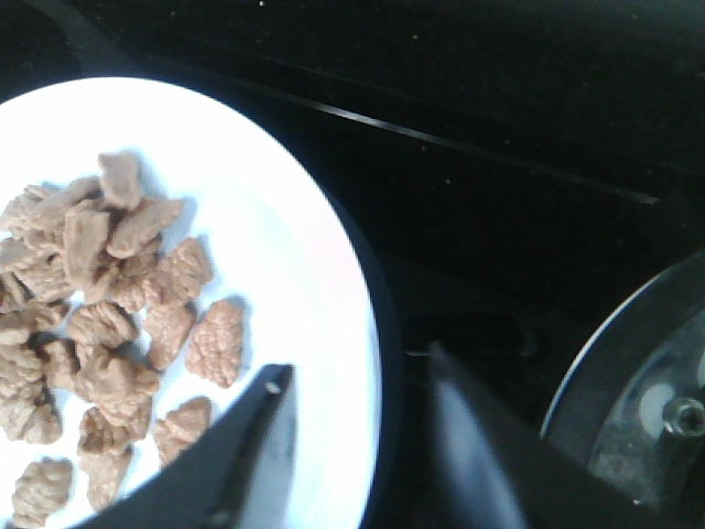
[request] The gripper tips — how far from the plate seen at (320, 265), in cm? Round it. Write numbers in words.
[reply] four centimetres
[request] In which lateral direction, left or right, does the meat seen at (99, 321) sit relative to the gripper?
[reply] left
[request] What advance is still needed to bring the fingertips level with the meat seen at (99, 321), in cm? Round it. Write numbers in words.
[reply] six centimetres
